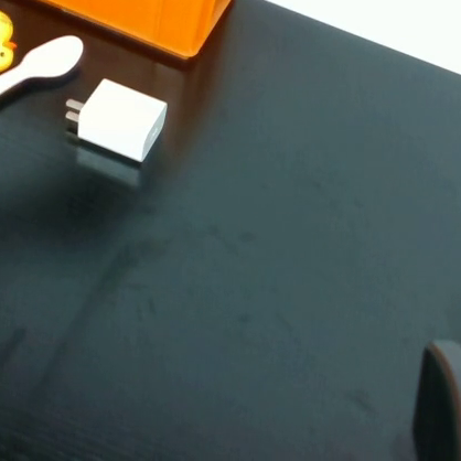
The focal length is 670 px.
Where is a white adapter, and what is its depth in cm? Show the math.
Pixel: (120, 119)
Endpoints: (102, 147), (125, 87)
Span in pixels = sqrt((125 - 102)^2 + (147 - 87)^2) = 64 px
Physical span: about 5.0 cm
Distance from the camera = focal length * physical span / span in pixels = 670 * 5.0 / 64 = 52.3 cm
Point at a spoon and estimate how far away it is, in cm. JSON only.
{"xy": [49, 61], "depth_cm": 55.0}
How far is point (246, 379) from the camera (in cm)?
41.7
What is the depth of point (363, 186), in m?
0.548
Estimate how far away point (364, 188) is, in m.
0.547
